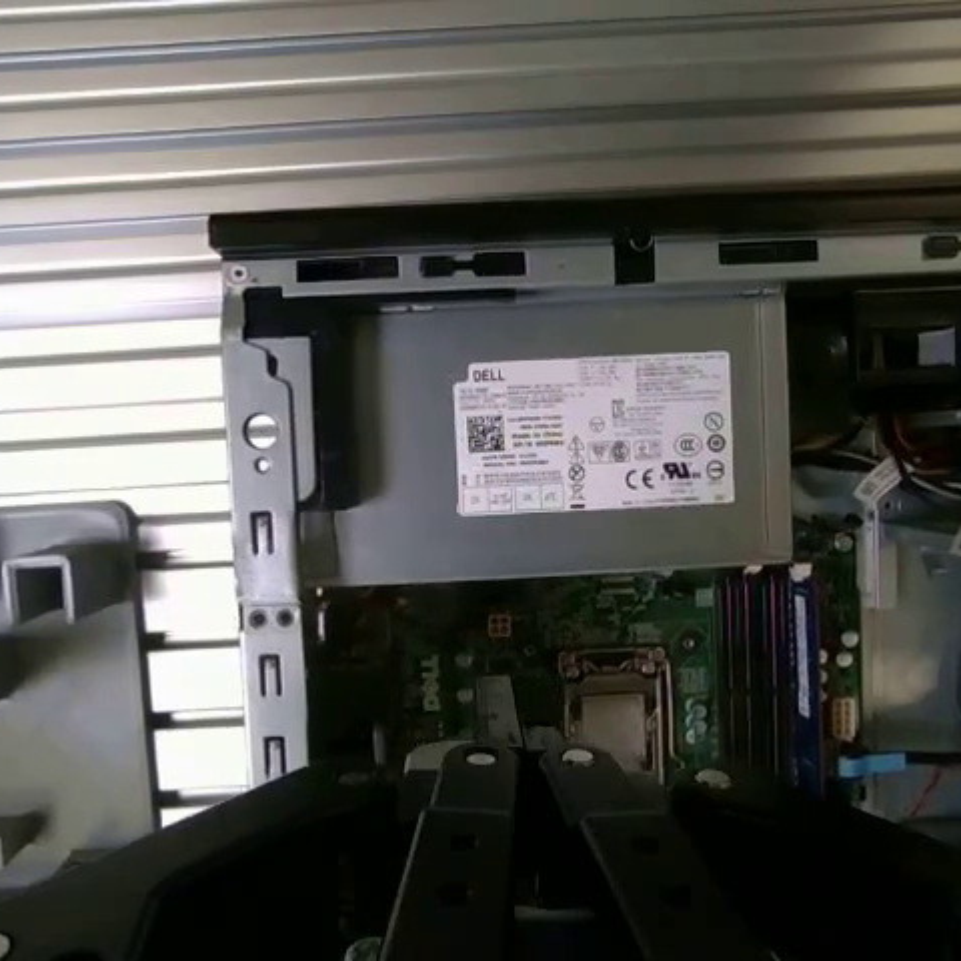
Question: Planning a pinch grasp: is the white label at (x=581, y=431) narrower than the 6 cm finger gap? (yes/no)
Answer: yes

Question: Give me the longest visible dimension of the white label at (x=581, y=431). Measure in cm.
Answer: 7.7 cm

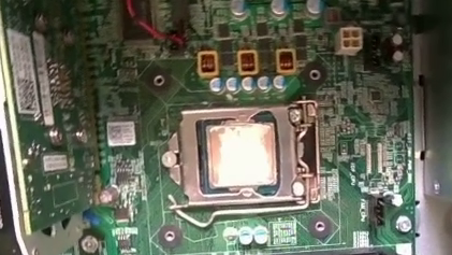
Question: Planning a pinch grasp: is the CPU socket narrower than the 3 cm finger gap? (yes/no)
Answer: no

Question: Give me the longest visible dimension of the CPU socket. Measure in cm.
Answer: 7.5 cm

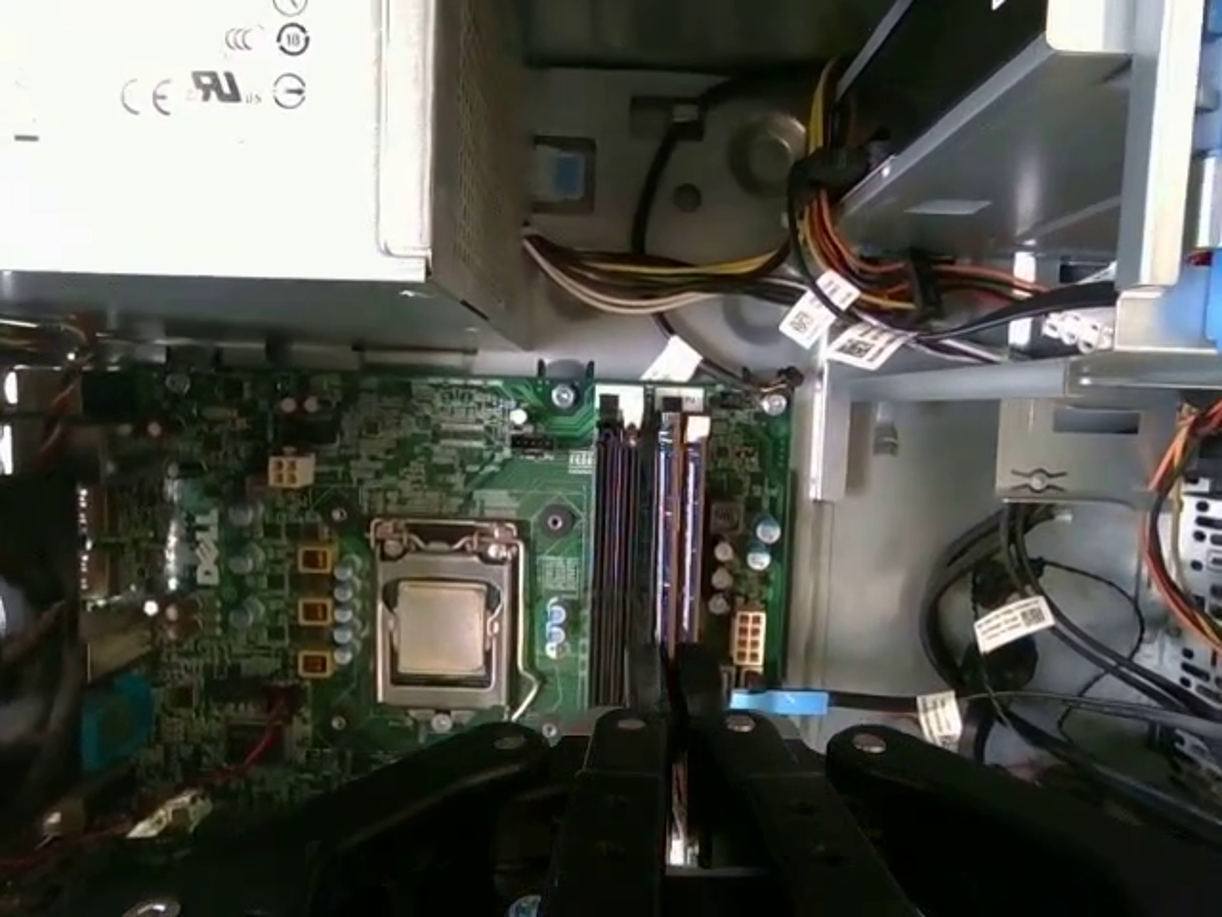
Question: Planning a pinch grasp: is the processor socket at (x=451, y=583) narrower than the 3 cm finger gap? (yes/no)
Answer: no

